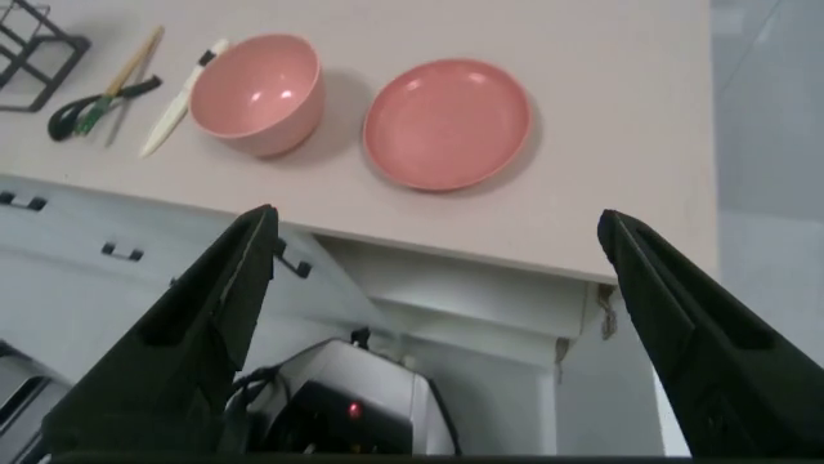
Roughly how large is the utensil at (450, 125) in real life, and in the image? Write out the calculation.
Real span: about 17.1 cm
Edges: (365, 125), (529, 125)
Apparent span = 529 - 365 = 164 px
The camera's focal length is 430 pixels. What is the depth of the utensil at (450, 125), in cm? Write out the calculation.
Distance from the camera = focal length * real span / apparent span = 430 * 17.1 / 164 = 44.8 cm
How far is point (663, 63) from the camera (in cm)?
43.5
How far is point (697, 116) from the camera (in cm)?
40.0
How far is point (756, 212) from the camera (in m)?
1.074
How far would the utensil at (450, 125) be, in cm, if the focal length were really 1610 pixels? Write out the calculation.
Distance from the camera = focal length * real span / apparent span = 1610 * 17.1 / 164 = 167.9 cm
